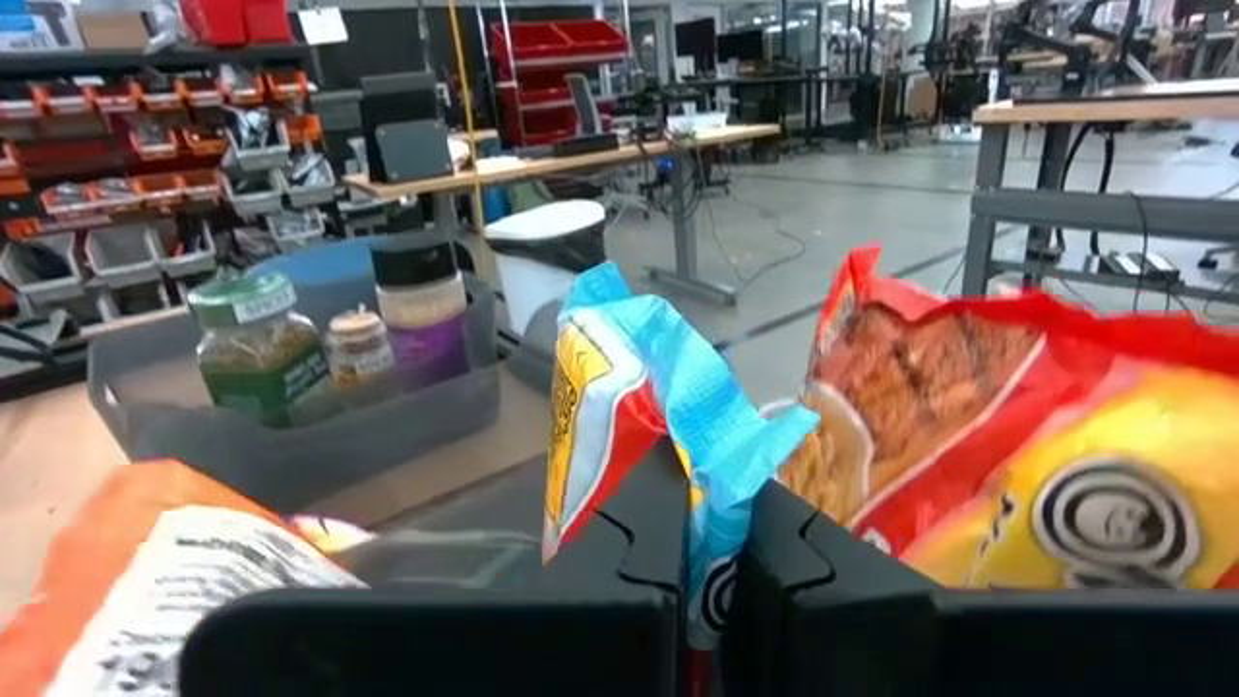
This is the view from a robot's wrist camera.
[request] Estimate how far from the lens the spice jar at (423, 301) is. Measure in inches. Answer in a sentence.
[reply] The distance between the lens and the spice jar at (423, 301) is 13.3 in.
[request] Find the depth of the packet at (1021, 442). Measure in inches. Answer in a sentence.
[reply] The estimated depth of the packet at (1021, 442) from the camera is 4.8 in.
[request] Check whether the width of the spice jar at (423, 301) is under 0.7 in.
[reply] no
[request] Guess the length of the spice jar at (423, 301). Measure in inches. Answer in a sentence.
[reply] The longest visible dimension of the spice jar at (423, 301) is 3.2 in.
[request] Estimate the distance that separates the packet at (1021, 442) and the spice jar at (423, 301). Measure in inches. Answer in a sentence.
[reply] A string stretched from the packet at (1021, 442) to the spice jar at (423, 301) would measure 11.4 in.
